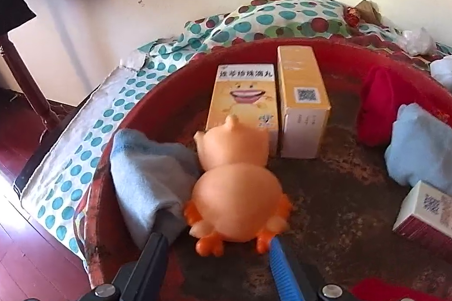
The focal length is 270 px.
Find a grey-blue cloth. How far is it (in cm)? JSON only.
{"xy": [156, 176], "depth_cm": 14.6}
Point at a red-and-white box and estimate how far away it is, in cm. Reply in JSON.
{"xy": [433, 219], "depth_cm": 12.2}
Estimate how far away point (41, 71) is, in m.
1.07
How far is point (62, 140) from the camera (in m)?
0.48
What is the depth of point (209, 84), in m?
0.24
